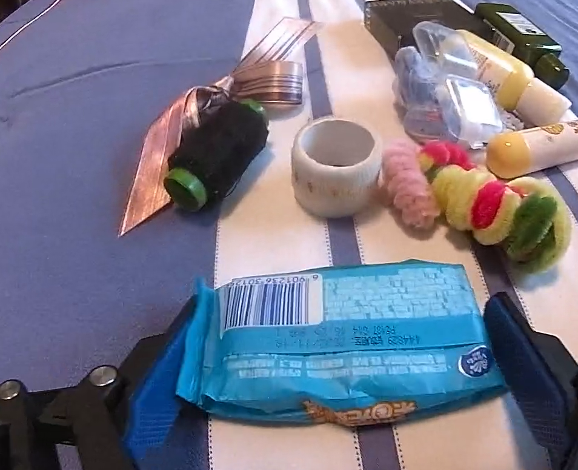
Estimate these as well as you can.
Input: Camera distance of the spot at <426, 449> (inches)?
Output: 3.4 inches
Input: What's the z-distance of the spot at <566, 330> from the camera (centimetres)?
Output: 9.6 centimetres
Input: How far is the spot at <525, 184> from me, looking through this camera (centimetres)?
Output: 10.9 centimetres
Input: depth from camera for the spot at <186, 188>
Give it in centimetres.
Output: 13.5 centimetres
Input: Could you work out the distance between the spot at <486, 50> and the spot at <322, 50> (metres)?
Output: 0.107 metres
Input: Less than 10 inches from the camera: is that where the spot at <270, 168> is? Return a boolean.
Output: True
